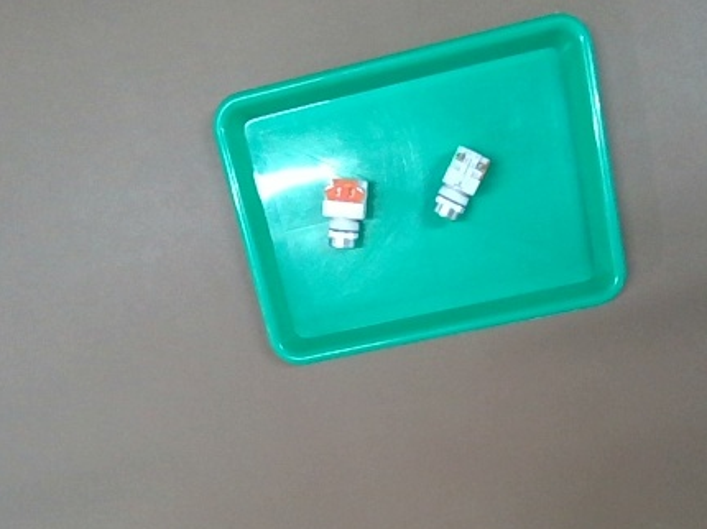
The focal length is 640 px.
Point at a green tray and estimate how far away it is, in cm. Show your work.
Position in the image: (508, 92)
Edge pixels: (243, 237), (608, 152)
Apparent size = √((608 - 243)² + (237 - 152)²) = 375 px
Real size ≈ 33.8 cm
Distance = focal length × real size / apparent size = 640 × 33.8 / 375 = 57.7 cm
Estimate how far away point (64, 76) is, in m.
0.585
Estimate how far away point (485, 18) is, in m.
0.557
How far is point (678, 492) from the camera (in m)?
0.650
